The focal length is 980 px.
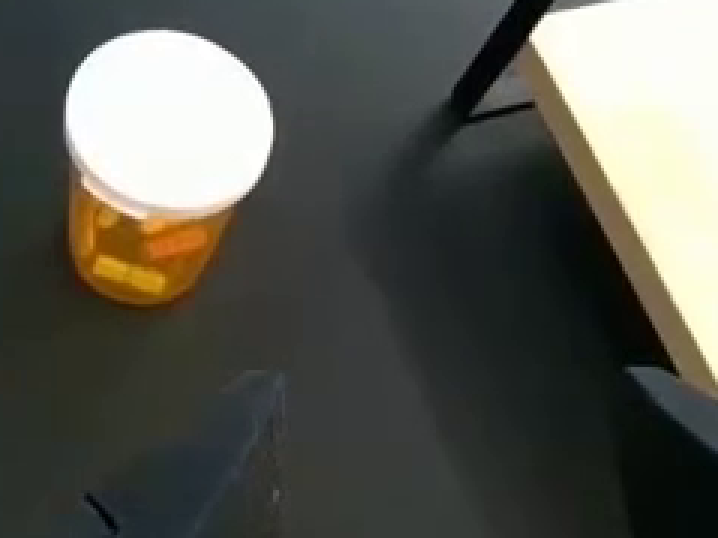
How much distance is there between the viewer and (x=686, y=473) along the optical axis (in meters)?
0.087

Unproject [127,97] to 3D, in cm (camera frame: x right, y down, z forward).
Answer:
(-5.0, -3.7, 21.2)

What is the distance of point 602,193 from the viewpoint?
0.277 m

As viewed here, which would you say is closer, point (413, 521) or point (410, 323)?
point (413, 521)

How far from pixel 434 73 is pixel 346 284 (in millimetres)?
86

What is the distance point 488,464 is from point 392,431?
1.17 inches

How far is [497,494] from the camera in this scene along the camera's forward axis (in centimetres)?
27.3

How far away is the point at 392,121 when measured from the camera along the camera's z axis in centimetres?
31.3

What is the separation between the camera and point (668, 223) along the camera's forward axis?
27.4 cm

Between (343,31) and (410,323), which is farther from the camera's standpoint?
(343,31)

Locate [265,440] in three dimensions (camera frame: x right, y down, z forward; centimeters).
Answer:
(-0.8, 1.6, 9.0)

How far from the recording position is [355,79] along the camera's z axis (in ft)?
1.034

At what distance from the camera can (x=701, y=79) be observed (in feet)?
0.985

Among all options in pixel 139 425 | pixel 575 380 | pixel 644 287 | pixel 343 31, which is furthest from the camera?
pixel 343 31

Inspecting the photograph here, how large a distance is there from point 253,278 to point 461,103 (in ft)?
0.310

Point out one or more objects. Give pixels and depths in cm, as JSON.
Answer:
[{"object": "orange bottle", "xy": [157, 172], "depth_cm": 20.7}]

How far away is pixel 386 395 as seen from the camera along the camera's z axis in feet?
0.902

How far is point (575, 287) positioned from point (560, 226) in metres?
0.021
